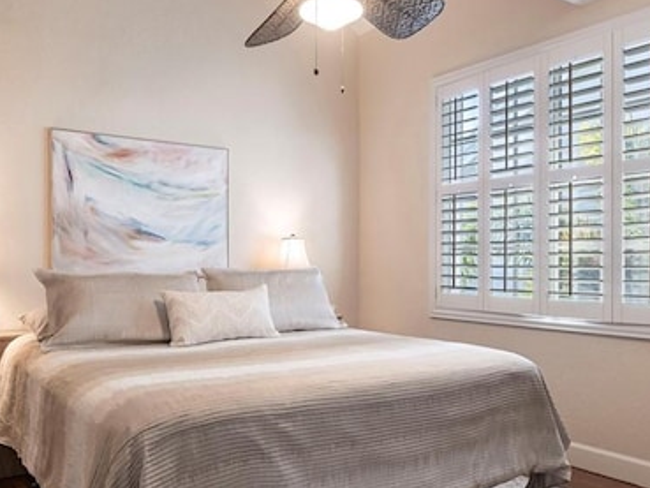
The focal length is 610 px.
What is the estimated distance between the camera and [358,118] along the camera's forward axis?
16.9 feet

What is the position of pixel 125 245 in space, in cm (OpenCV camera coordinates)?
(-127, 1, 383)

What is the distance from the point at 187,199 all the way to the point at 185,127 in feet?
1.64

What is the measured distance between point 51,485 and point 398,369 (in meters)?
1.35

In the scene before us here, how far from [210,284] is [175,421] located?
76.8 inches

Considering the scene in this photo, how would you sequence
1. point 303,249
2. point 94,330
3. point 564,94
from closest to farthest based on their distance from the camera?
point 94,330 → point 564,94 → point 303,249

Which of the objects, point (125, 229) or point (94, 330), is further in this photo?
point (125, 229)

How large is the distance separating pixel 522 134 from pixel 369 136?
1501mm

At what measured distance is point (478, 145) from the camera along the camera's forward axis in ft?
13.6

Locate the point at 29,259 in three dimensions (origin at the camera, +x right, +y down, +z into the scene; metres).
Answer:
(-1.76, 0.09, 3.53)

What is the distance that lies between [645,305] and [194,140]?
9.61ft

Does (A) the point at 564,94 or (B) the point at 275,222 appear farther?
(B) the point at 275,222

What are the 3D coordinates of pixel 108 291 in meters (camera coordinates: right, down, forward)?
(-1.11, 0.24, 3.04)

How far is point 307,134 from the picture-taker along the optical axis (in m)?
4.84

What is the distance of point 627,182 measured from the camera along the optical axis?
3.30m

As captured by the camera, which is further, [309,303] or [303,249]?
[303,249]

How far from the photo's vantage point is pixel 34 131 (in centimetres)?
358

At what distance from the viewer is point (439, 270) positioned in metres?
4.39

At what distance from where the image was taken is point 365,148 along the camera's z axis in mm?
5096

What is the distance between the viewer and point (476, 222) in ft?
13.5

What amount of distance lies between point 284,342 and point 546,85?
219 cm

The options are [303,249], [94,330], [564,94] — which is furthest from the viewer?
[303,249]

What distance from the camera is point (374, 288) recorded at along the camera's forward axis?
497 cm
